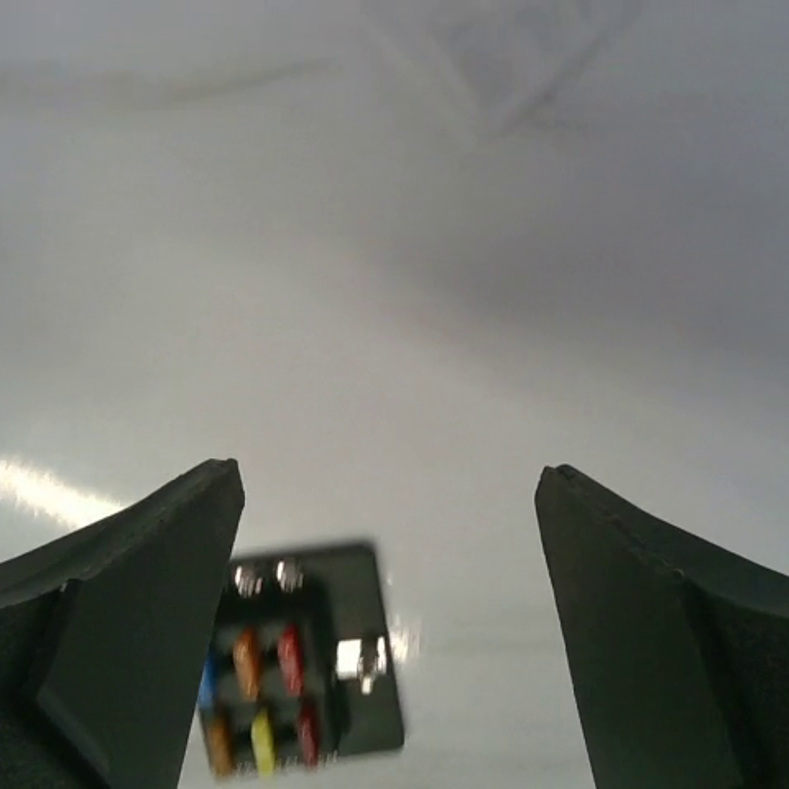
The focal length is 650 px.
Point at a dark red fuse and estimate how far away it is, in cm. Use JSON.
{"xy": [291, 661], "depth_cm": 21.5}
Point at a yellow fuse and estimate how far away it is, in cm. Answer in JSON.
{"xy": [262, 740], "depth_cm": 21.4}
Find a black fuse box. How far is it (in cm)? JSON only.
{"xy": [299, 694], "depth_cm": 21.9}
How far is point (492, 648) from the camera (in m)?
0.239
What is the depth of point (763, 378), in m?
0.217
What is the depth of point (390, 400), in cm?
22.1
